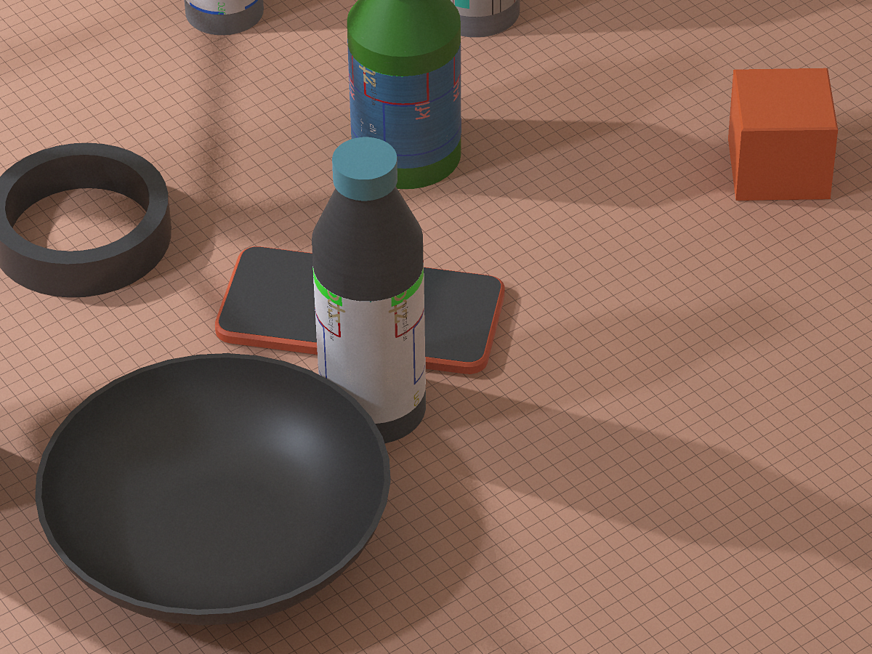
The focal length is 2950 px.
Query: Checking: how far is the block at pixel (782, 134) from my camera right now?
Result: The block at pixel (782, 134) sits about 1.6 meters away.
Query: How far from the camera would you say the spot at (482, 103) is?
Result: 1.6 meters, roughly.
Query: If I'm looking through this camera, how far away is the spot at (224, 543)?
Result: Roughly 1.4 meters.
Query: Need depth of the spot at (70, 166) from the camera.
Result: Maybe 1.6 meters.
Query: Along the viewing direction, how far away is the bowl at pixel (213, 487)?
Result: Around 1.4 meters.
Query: Please tell me the depth of the spot at (233, 503) as seen from the camera.
Result: 1.4 meters, roughly.
Query: what is distance between the block at pixel (782, 134) and the bowl at pixel (213, 487)
Result: I'd say 0.4 meters.
Query: Not the pixel distance, the real one: how far is the spot at (366, 182) from the spot at (820, 459)?
Result: ~0.3 meters
